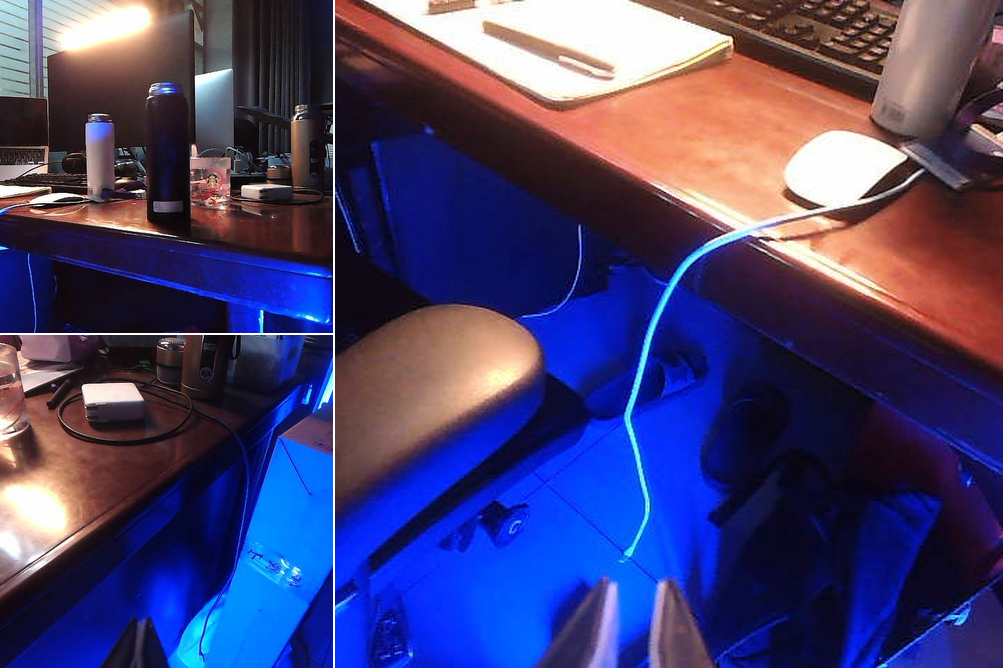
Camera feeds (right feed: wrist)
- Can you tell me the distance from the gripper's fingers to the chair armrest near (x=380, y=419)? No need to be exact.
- ~25 cm
